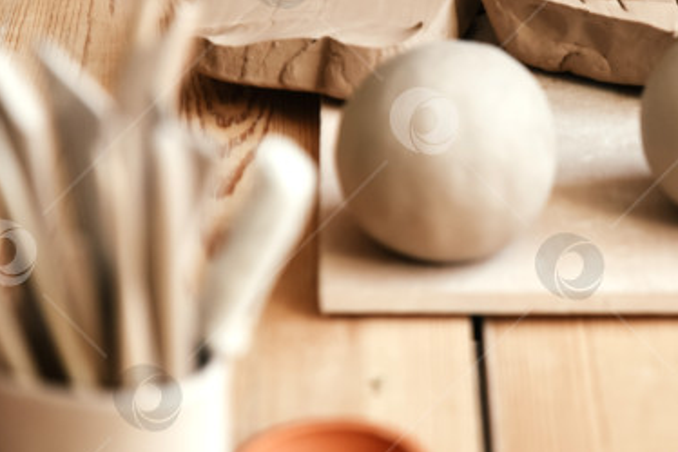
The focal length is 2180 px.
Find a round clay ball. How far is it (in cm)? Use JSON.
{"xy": [446, 151], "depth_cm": 105.2}
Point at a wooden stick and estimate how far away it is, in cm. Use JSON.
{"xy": [26, 211], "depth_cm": 87.6}
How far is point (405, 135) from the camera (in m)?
1.059
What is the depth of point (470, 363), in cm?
104.6
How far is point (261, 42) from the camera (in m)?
1.220
